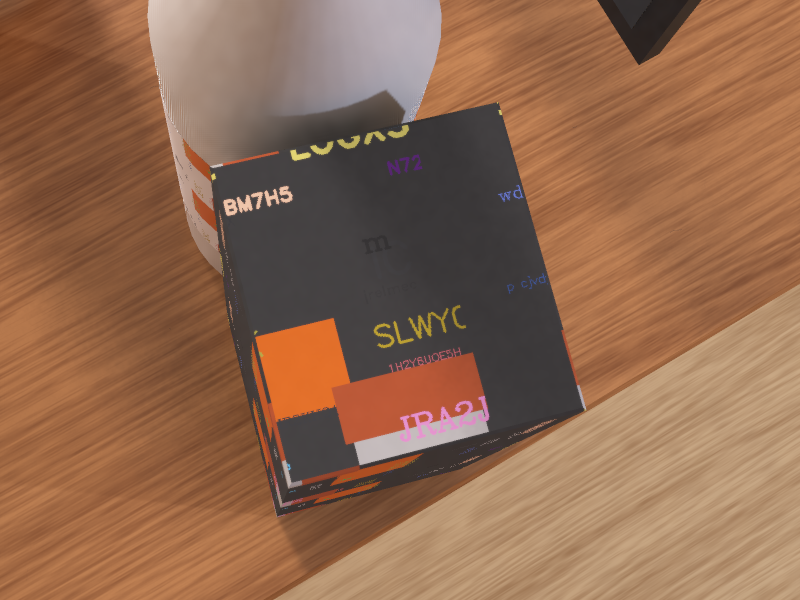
Q: What's the camera's distance to the box at (389, 306) (cm)?
A: Measured from the camera, the box at (389, 306) is 32.2 cm away.
Q: Guess how far the spot at (142, 128) is from the lens. (in cm)
A: The camera is separated from the spot at (142, 128) by 53.8 cm.
Q: Camera-to-spot at (155, 136) range (cm)?
A: The distance from the camera to the spot at (155, 136) is 53.8 cm.
Q: From the camera, how far is the spot at (642, 37) (cm)?
A: The camera is separated from the spot at (642, 37) by 42.2 cm.
Q: Need depth of the spot at (197, 236) from the camera. (in cm)
A: The photo places the spot at (197, 236) at a depth of 50.7 cm.
Q: The spot at (234, 248) or the spot at (8, 318), which one's closer?
A: In this photo, of the spot at (8, 318) and the spot at (234, 248), the one closer to the camera is the spot at (234, 248).
Q: What depth would a depth sensor at the camera report for the spot at (293, 503) (cm)?
A: The camera sees the spot at (293, 503) at a depth of 41.9 cm.
Q: Roughly how far is the spot at (142, 128) from the box at (389, 306) in the actual scene (cm)?
A: A straight line from the spot at (142, 128) to the box at (389, 306) would be 24.7 cm long.
